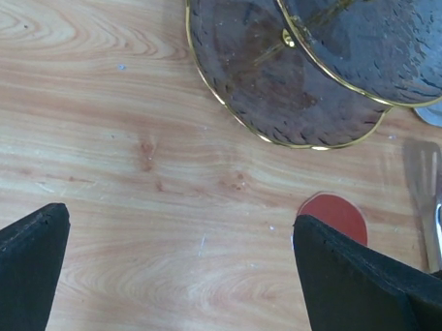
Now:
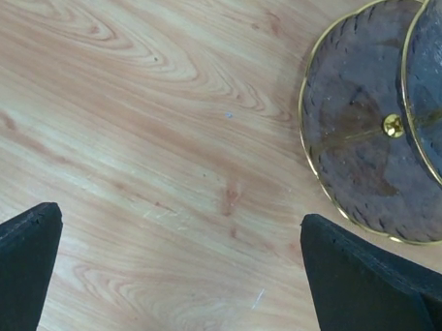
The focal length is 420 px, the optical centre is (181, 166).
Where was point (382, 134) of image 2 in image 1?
[284, 47]
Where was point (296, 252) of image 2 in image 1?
[228, 187]
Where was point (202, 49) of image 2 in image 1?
[73, 4]
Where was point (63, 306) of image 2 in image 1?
hidden
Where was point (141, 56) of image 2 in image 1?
[8, 27]
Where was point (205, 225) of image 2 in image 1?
[129, 187]
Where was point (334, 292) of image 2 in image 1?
on the gripper
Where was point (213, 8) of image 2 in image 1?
out of view
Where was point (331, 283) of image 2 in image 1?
on the gripper
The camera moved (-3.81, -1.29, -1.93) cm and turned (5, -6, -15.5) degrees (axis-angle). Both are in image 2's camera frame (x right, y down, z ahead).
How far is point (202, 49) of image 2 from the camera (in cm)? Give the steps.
Match in image 1: (73, 4)
Lens distortion: small
With the camera's turn undone = (73, 4) rotated by (-5, 6, 15.5) degrees = (161, 31)
Shift in x = 161 - 202 = -41 px
Pixels from centre = 161 - 181 = -20 px
Depth = (focal length · move right - pixels from centre · move ahead) / shift = (420 · (-3.81) - (-20) · (-1.93)) / (-41) = (-1600.2 - 38.6) / (-41) = -1638.8 / (-41) = 40.0 cm
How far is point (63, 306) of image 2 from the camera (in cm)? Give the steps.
Match in image 1: hidden, so can't triangulate
Depth by eye ≈ 36.3 cm
